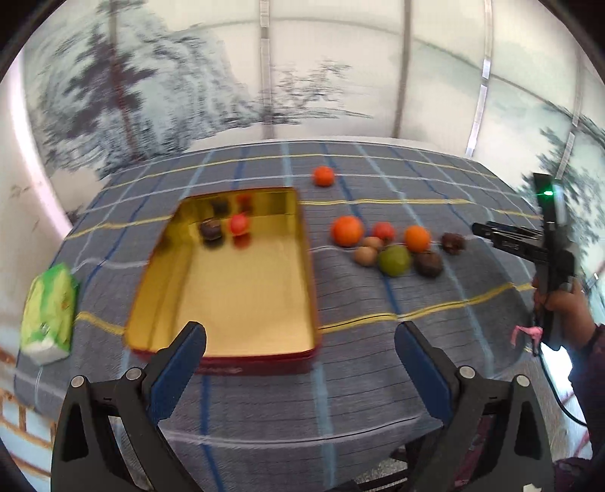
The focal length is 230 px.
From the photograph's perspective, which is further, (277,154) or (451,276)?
(277,154)

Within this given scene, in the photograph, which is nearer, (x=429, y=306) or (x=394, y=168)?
(x=429, y=306)

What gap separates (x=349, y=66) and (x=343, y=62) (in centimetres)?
2.7

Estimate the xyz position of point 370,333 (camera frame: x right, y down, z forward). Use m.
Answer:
(0.068, 0.075, 0.212)

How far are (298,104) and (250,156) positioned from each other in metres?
0.330

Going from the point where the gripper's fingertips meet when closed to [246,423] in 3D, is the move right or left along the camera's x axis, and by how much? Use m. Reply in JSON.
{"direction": "left", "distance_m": 0.046}

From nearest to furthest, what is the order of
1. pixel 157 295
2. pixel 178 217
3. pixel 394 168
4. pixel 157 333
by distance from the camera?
pixel 157 333
pixel 157 295
pixel 178 217
pixel 394 168

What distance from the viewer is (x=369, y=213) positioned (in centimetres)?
35.8

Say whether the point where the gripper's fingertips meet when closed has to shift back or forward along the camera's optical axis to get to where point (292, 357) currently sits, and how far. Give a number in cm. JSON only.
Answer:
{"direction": "forward", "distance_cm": 2.8}

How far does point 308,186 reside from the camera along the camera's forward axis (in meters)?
0.418

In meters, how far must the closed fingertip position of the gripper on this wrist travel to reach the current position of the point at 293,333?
0.098

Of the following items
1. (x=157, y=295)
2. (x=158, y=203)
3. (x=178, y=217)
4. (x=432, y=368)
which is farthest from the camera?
(x=158, y=203)

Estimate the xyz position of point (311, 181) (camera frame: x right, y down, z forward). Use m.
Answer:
(0.020, -0.147, 0.433)

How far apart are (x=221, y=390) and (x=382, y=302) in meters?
0.182

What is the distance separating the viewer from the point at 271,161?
508 mm

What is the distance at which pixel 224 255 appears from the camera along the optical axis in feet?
0.964

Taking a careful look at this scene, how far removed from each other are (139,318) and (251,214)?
0.222 metres

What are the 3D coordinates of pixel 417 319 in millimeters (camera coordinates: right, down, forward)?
(126, 68, 223)

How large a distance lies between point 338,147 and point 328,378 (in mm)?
569

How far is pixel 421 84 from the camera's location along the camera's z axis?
2.060 feet

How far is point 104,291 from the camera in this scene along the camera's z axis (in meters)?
0.234

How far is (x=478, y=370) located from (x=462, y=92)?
1.097 metres

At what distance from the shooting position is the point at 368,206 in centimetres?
37.3

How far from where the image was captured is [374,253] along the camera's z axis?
0.274 m

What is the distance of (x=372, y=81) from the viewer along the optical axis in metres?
0.627

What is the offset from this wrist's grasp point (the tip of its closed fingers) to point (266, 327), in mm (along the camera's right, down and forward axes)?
(-35, 35, 94)
